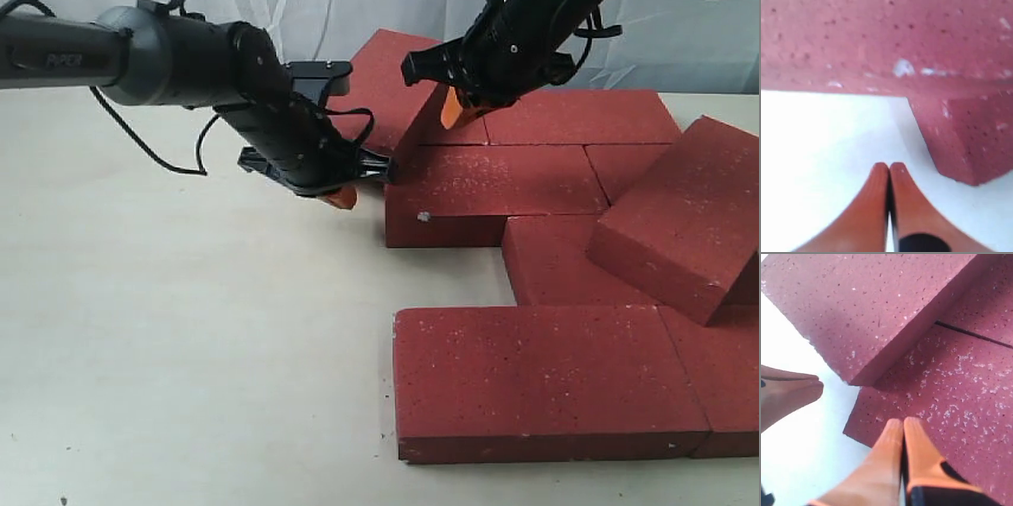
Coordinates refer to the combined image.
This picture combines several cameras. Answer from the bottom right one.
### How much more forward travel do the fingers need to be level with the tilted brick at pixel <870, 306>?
8.0 cm.

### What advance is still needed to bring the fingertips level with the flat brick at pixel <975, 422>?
7.4 cm.

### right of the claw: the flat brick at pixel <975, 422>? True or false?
True.

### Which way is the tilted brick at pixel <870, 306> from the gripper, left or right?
Left.

